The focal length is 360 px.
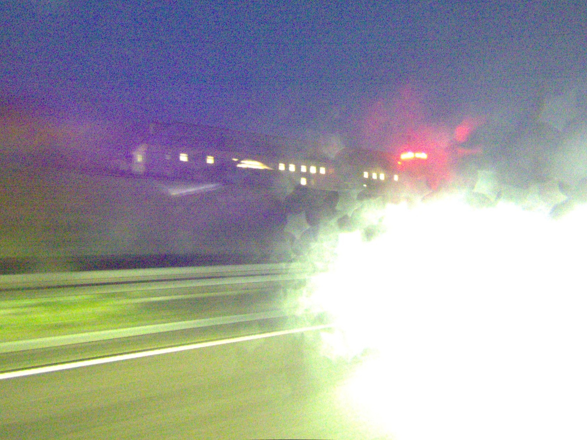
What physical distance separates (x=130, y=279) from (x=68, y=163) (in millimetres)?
2114

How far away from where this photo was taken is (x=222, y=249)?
6.88 meters

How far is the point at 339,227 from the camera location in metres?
8.34

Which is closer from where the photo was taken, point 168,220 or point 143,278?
point 143,278

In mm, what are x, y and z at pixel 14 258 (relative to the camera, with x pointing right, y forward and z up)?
(-4064, 5243, -544)

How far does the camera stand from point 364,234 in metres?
8.72

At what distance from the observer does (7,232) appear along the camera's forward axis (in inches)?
205

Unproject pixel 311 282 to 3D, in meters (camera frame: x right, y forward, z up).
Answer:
(0.37, 7.51, -1.26)

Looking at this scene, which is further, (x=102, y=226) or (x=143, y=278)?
(x=102, y=226)

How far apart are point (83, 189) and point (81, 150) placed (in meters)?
0.59

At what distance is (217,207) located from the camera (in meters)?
6.79

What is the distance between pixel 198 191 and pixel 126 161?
1.27m

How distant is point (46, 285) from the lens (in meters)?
4.64

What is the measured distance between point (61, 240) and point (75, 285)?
2.50ft

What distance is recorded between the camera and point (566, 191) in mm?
13284

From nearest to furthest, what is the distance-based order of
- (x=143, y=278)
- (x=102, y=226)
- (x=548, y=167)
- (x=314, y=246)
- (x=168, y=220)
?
(x=143, y=278), (x=102, y=226), (x=168, y=220), (x=314, y=246), (x=548, y=167)

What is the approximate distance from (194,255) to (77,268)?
184 cm

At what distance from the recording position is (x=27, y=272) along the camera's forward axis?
4623 mm

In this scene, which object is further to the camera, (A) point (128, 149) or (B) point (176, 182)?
(B) point (176, 182)

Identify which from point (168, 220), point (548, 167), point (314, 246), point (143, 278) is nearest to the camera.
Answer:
point (143, 278)

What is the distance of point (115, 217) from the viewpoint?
593 cm

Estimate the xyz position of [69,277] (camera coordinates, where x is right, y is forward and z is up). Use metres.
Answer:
(-2.92, 4.70, -0.72)

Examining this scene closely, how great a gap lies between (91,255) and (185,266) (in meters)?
1.50
